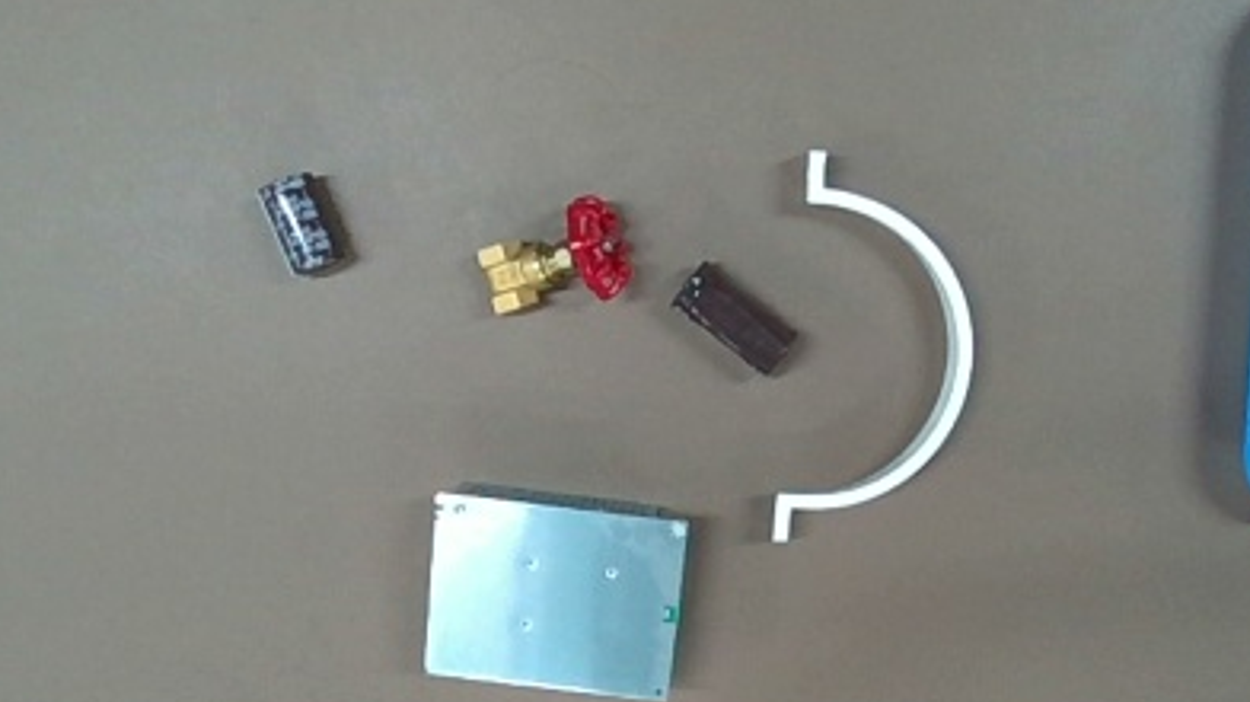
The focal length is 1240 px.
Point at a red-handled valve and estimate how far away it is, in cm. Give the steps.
Position in the image: (594, 240)
Edges: (584, 195), (609, 297)
Size in the image = √((609 − 584)² + (297 − 195)²) = 105 px
True size ≈ 5.1 cm
Distance = focal length × true size ÷ size in the image = 1240 × 5.1 ÷ 105 = 60.2 cm
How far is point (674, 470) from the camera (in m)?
0.664
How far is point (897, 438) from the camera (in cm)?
65.4
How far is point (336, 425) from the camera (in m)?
0.669
